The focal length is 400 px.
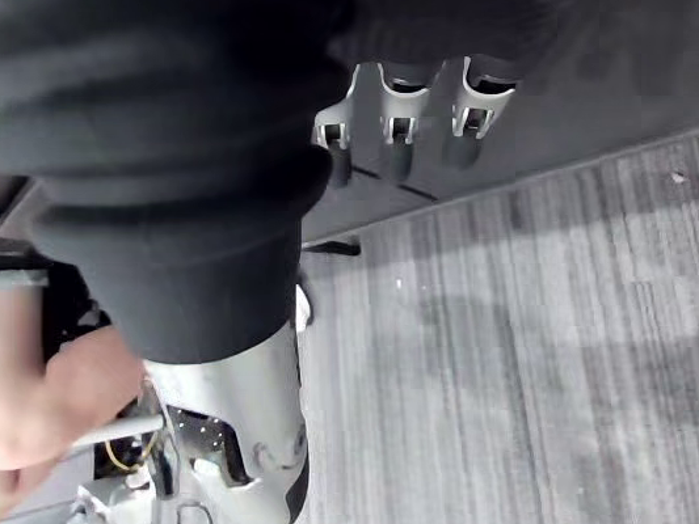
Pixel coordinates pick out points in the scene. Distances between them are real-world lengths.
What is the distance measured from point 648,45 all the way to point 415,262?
622mm

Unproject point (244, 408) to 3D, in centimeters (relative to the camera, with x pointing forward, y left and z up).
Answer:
(8.9, 2.4, -3.3)

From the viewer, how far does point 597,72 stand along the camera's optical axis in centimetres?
17.6

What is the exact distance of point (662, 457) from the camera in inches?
19.74

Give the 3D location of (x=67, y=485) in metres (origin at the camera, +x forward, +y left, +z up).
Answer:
(1.310, 0.952, -0.755)

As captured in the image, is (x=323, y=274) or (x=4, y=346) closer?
(x=4, y=346)

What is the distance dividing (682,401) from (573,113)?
479mm

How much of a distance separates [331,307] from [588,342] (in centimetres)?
49.7

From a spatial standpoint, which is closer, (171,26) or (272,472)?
(171,26)

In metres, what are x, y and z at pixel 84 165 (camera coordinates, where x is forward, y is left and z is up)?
(0.050, 0.034, 0.012)

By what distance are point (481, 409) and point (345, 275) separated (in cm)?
38.0

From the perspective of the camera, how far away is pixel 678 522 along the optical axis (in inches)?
18.96

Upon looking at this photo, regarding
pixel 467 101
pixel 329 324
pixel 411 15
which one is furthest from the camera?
pixel 329 324

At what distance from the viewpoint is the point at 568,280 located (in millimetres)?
596

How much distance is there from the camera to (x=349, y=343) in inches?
33.57

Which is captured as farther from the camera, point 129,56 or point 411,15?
point 411,15

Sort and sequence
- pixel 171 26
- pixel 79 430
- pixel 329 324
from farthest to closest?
pixel 329 324 → pixel 79 430 → pixel 171 26

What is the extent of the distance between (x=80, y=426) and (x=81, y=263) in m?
0.646

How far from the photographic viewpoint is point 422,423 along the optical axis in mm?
724

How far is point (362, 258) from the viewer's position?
855 mm

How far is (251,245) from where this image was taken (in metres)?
0.061

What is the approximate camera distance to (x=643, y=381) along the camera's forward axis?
525 mm

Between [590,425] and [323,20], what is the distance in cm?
65.5
